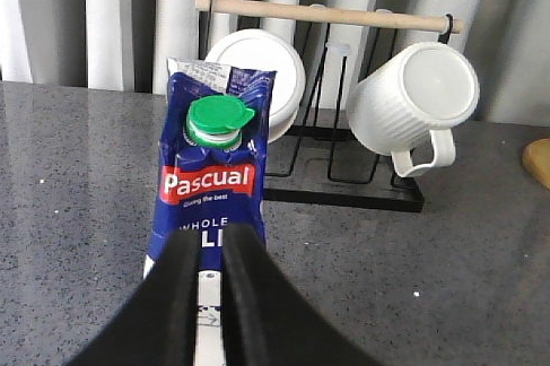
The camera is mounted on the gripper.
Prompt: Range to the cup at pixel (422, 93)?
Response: 45.8 centimeters

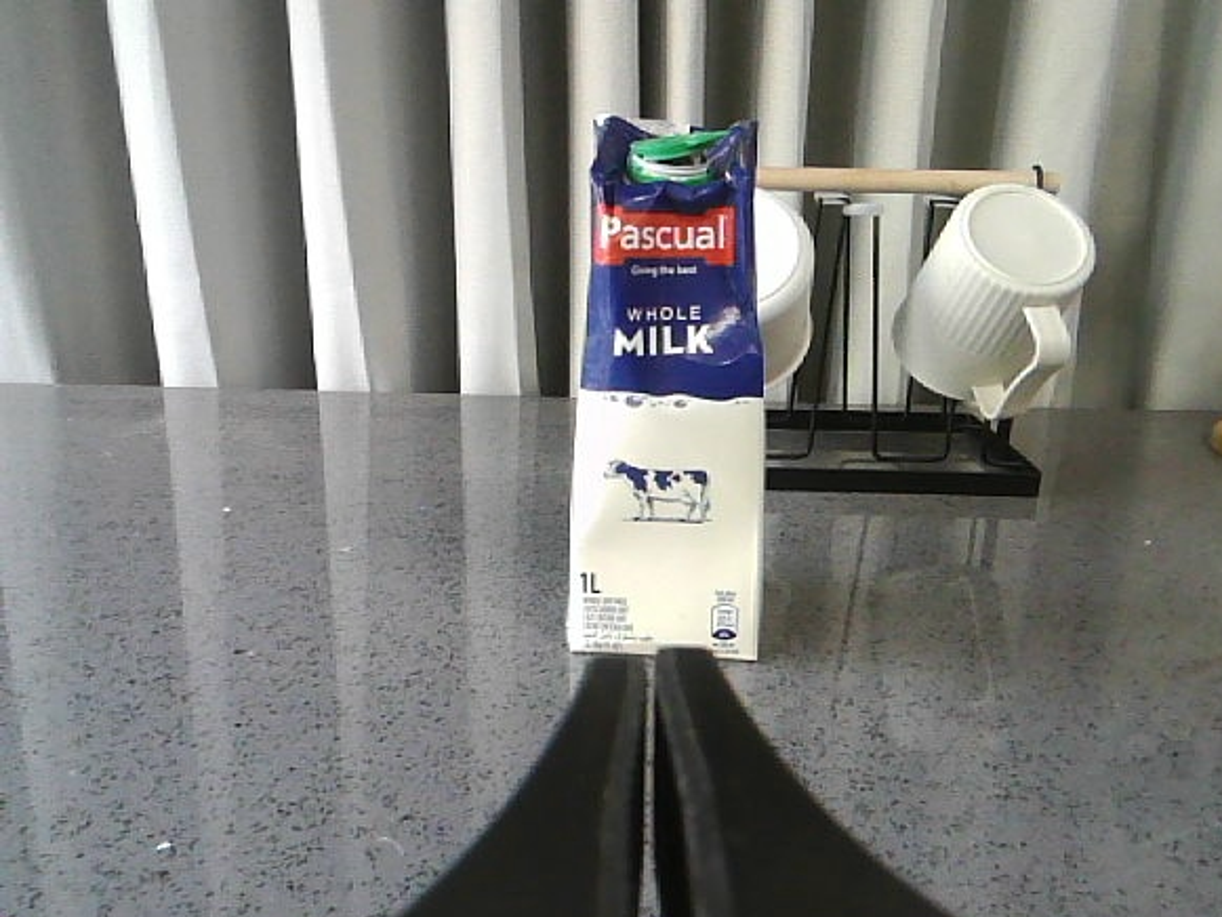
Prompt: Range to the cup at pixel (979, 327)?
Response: 54.6 centimeters

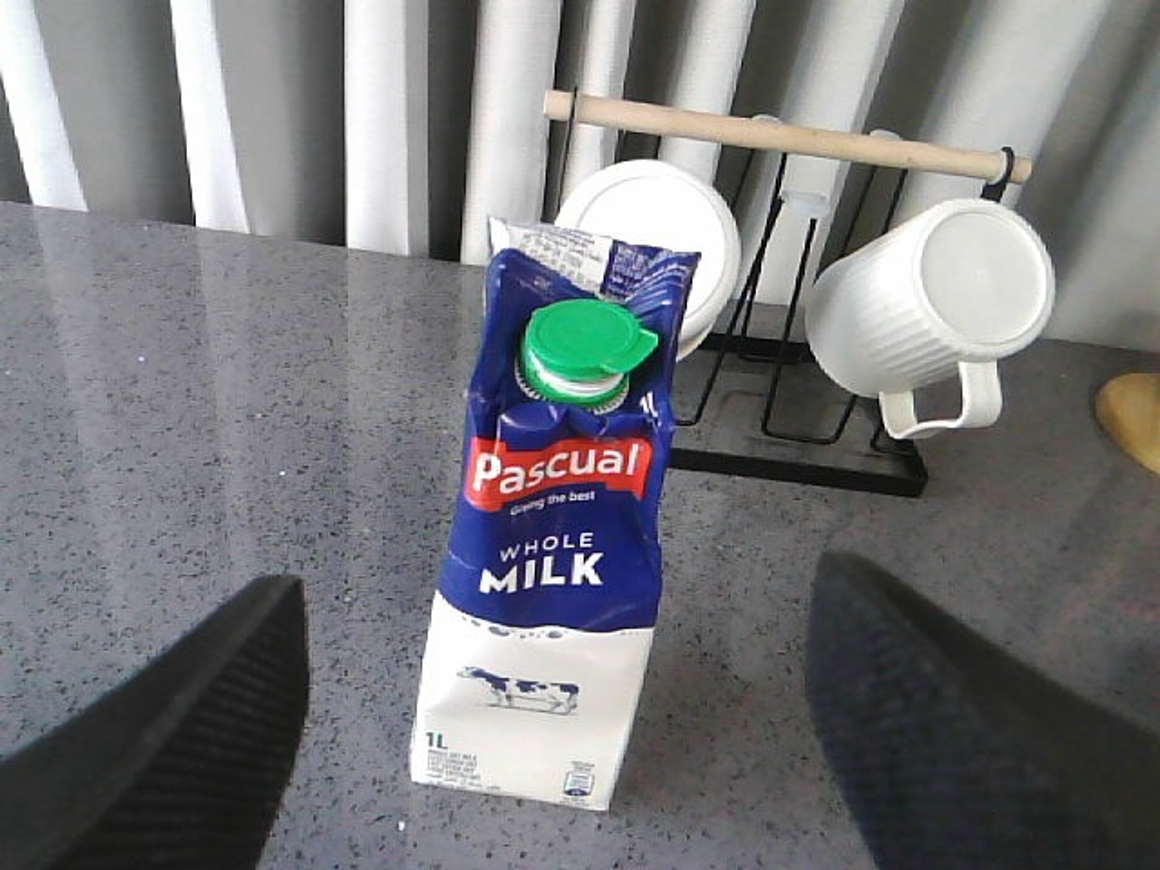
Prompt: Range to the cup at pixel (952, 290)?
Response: 40.4 centimeters

